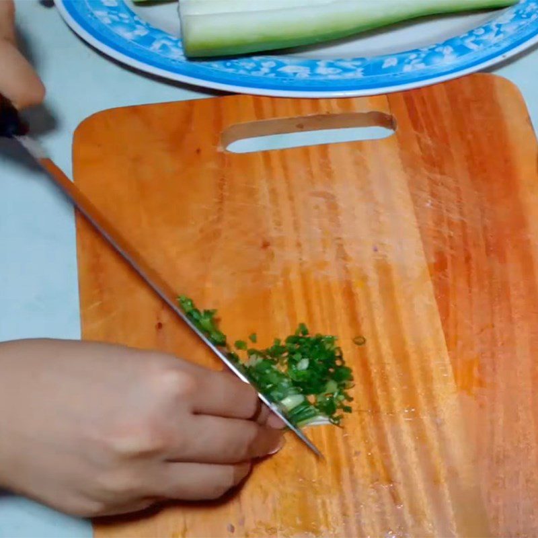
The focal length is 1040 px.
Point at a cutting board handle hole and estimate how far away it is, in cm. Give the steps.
Location: (306, 132)
Endpoints: (222, 140), (395, 122)
Span in pixels = sqrt((395 - 222)**2 + (140 - 122)**2) = 174 px
Physical span ~ 10.0 cm
Distance from the camera = focal length * physical span / span in pixels = 1040 * 10.0 / 174 = 59.8 cm
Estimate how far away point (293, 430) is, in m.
0.498
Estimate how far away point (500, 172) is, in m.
0.563
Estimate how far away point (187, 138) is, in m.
0.579
